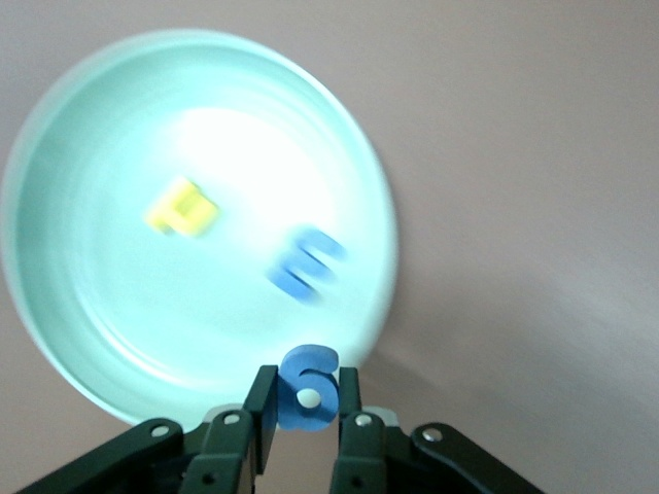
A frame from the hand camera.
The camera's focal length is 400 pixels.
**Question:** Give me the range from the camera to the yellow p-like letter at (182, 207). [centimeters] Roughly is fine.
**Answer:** The camera is 21 cm from the yellow p-like letter at (182, 207).

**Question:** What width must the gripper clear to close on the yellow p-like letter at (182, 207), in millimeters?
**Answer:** Somewhere near 30 mm.

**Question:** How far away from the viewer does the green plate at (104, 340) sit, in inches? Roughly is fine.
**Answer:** 9 in from the camera.

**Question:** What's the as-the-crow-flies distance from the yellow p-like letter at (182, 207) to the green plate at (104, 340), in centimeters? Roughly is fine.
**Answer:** It comes to 9 cm.

